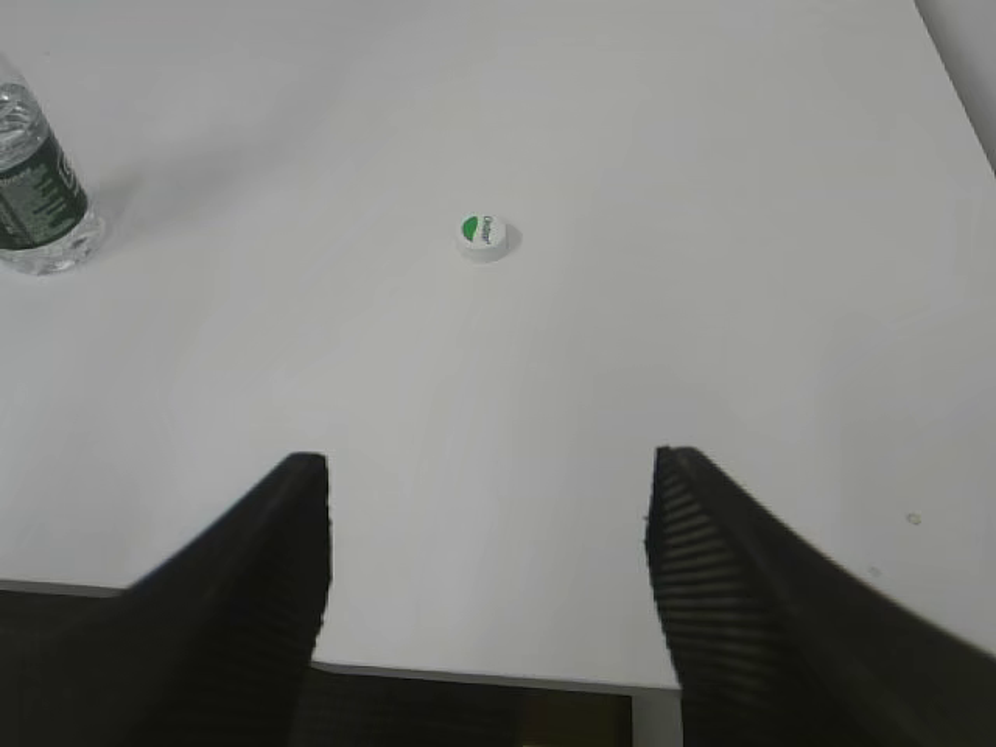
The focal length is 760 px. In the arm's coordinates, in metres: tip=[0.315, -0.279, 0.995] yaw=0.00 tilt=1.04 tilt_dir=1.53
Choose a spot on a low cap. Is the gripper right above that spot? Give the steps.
Low cap: pixel (484, 238)
Spot straight below the gripper: (445, 739)
Gap right in the picture ≈ 0.016 m
Gap up in the picture ≈ 0.263 m
Picture right, in the arm's axes = (cos(yaw), sin(yaw)) = (cos(0.00), sin(0.00)) = (1.000, 0.000)
Picture up, in the arm's axes = (-sin(yaw), cos(yaw)) = (0.000, 1.000)
Move = gap right × picture right + gap up × picture up = 0.016 × (1.000, 0.000) + 0.263 × (0.000, 1.000) = (0.016, 0.263) m
New position = tip + move = (0.315, -0.279) + (0.016, 0.263) = (0.331, -0.016) m
Length of the move = √(0.016² + 0.263²) = 0.263 m
Lined up (within 0.02 m)? 0.263 ≥ 0.02, so no
